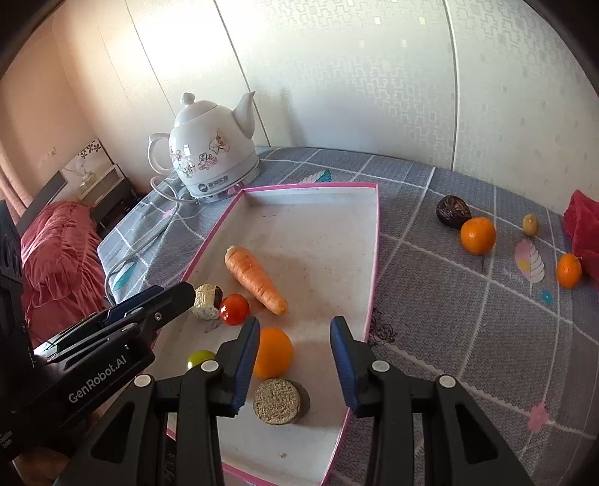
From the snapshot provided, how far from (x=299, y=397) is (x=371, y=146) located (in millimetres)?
376

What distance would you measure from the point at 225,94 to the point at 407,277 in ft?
1.741

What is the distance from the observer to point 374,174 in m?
0.306

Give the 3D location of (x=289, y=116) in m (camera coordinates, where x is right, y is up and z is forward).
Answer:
(-0.009, 0.284, 0.387)

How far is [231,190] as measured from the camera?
36.9 cm

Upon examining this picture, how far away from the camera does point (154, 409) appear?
0.180 ft

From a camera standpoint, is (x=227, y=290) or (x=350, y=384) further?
(x=227, y=290)

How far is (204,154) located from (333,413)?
36.5 centimetres

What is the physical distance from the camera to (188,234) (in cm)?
32.2

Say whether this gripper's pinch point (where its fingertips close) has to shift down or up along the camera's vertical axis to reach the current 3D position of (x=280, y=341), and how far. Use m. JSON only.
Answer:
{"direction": "down", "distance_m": 0.020}

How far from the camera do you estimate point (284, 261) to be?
24.2 centimetres

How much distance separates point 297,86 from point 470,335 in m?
0.434

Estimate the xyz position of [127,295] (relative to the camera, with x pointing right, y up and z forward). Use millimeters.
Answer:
(-258, -53, 286)

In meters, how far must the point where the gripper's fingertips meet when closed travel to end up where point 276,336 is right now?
0.036

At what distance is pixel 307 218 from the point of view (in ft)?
0.897

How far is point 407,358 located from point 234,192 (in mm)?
349

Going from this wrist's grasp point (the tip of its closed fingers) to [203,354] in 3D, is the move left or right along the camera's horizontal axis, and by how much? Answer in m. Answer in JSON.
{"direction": "left", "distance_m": 0.075}

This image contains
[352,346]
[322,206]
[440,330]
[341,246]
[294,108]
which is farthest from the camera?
[294,108]

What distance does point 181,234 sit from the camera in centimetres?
31.7

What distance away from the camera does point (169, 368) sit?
19.0 cm

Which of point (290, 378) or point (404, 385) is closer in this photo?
point (404, 385)

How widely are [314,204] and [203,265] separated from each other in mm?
156

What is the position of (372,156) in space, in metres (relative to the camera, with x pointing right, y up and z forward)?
(0.128, 0.172, 0.335)

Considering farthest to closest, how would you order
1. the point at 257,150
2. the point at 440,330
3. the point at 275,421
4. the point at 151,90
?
the point at 151,90 > the point at 257,150 > the point at 440,330 > the point at 275,421

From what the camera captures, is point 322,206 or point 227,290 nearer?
point 227,290

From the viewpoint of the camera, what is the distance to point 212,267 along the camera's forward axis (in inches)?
10.29

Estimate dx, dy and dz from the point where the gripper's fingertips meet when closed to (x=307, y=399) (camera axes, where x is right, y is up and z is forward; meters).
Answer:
(0.008, -0.060, 0.011)
